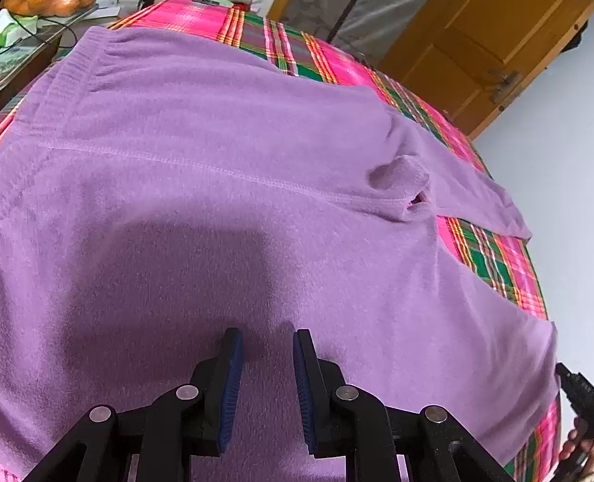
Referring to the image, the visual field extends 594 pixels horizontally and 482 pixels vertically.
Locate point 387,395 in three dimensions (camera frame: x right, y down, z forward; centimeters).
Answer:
(5.2, 8.4, 13.9)

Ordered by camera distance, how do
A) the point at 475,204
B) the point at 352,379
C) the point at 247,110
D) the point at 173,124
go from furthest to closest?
the point at 475,204
the point at 247,110
the point at 173,124
the point at 352,379

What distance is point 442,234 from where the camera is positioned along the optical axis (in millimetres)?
268

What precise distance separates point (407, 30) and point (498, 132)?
3.040 ft

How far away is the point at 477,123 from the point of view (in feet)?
3.03

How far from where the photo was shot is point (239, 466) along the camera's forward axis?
0.09m

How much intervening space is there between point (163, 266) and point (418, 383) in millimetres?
158

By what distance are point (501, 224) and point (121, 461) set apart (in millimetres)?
503

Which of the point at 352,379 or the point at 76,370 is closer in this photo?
the point at 76,370

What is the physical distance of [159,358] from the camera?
100 millimetres

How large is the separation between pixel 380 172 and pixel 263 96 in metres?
0.12

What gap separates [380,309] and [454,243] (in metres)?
0.17

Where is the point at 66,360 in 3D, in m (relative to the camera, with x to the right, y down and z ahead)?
(-0.091, 0.046, 0.081)

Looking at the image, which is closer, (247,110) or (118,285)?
(118,285)

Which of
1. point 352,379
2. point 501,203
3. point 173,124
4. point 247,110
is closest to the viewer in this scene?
point 352,379

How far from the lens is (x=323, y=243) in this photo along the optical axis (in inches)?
6.49

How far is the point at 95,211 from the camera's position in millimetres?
114

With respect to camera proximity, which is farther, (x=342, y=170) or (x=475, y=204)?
(x=475, y=204)

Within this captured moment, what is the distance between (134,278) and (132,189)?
0.158 feet

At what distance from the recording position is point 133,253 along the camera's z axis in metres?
0.11

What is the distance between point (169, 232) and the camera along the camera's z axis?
0.13 meters

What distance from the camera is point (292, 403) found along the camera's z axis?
115 mm

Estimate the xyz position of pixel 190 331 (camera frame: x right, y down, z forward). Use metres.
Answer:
(-0.044, 0.038, 0.111)
